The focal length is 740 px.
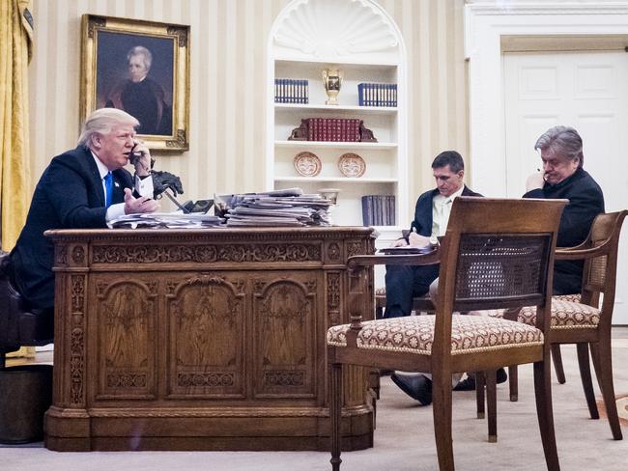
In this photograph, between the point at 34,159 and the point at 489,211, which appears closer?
the point at 489,211

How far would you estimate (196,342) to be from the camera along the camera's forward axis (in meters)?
2.58

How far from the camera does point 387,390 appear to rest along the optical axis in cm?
379

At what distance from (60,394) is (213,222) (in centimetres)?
80

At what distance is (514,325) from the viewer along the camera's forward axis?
7.02 feet

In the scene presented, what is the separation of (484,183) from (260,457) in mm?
3967

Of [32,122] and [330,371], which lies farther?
[32,122]

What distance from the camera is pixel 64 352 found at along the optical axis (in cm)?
257

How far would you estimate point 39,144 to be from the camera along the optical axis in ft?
17.2

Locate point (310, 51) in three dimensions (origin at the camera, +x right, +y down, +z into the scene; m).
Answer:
(-0.03, -1.48, 5.91)

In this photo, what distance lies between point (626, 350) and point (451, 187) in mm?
1851

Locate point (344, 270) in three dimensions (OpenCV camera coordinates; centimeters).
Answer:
(10, 12, 253)

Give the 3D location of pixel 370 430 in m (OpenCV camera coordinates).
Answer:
(0.20, 0.68, 2.56)

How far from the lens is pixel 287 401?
2539mm

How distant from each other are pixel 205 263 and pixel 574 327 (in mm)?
1336

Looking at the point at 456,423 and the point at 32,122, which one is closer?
the point at 456,423

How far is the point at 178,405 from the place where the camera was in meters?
2.56

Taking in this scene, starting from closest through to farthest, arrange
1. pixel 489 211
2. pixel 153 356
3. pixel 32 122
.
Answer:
pixel 489 211
pixel 153 356
pixel 32 122

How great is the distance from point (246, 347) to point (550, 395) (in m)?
1.02

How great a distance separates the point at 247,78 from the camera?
571cm

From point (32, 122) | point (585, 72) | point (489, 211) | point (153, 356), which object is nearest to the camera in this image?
point (489, 211)

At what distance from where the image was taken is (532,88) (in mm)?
6238

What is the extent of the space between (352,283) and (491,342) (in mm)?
475
